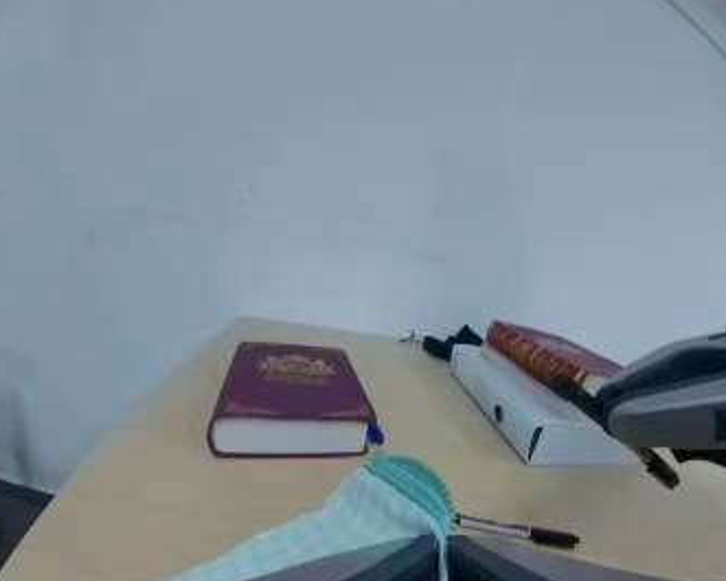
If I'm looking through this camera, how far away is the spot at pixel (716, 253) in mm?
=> 855 millimeters
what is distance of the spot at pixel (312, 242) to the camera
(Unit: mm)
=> 789 millimeters
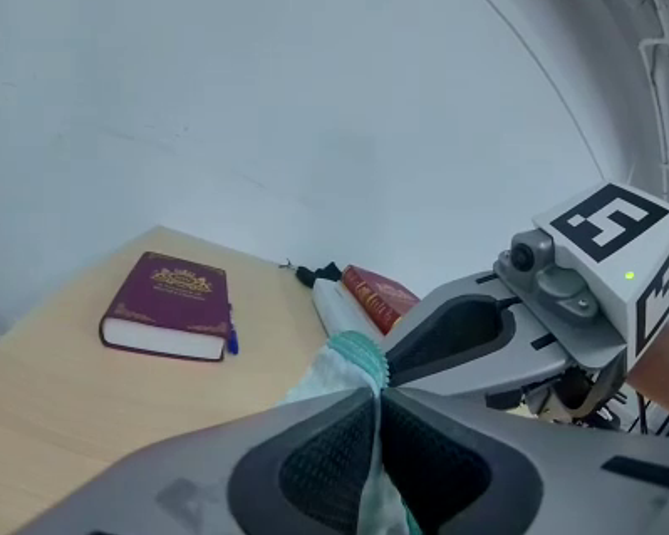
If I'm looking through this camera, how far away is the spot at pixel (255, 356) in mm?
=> 367 millimeters
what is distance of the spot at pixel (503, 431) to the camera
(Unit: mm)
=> 56 millimeters
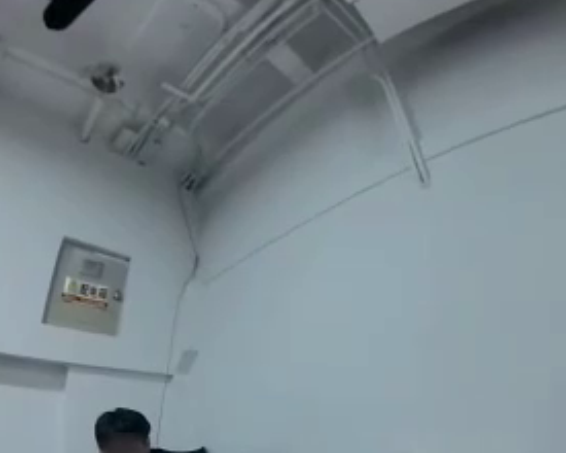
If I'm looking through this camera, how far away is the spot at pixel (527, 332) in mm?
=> 663 millimeters
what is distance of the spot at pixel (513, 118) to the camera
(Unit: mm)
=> 1012 millimeters
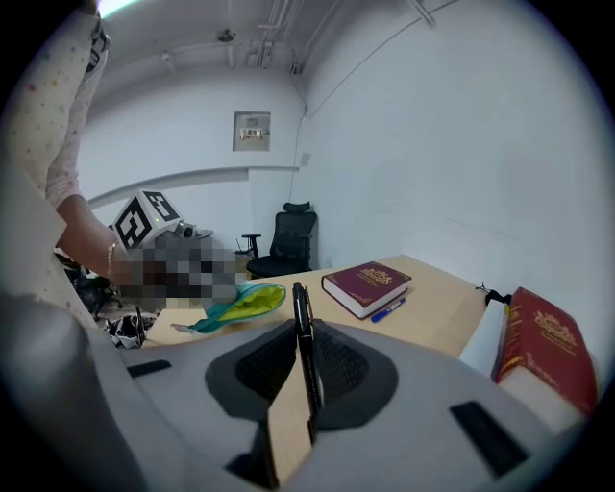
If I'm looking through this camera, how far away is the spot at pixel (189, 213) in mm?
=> 1515 millimeters
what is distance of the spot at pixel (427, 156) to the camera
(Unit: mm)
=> 472 millimeters
